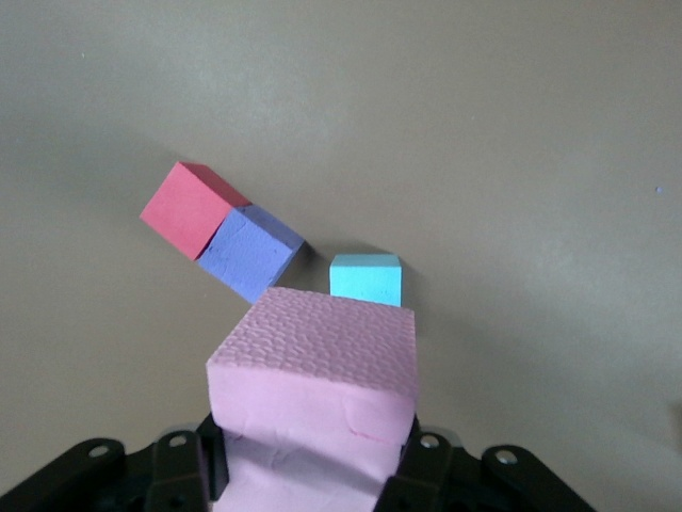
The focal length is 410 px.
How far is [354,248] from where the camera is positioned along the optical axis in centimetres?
40.0

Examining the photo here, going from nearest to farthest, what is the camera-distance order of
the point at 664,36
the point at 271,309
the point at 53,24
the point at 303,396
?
the point at 303,396
the point at 271,309
the point at 664,36
the point at 53,24

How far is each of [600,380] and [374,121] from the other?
1.111 ft

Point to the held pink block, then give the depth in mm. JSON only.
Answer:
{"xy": [314, 374], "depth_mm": 110}

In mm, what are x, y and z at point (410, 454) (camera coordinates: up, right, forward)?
(-52, 18, 110)

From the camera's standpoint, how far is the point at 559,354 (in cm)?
40.8

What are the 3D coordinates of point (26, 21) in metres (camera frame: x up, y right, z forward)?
(0.220, -0.294, 0.380)

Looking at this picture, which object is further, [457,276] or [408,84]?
[457,276]

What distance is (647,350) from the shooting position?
0.402 m

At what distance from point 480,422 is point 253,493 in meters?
0.357

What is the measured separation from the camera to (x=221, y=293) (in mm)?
417

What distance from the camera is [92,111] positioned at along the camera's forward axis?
0.391m

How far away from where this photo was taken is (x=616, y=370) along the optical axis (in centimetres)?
40.7

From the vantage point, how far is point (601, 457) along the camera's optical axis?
42.5 cm

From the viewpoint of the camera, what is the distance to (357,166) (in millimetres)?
386

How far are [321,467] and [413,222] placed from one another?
0.300 metres

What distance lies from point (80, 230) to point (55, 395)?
0.617 feet

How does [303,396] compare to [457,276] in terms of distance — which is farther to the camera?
[457,276]
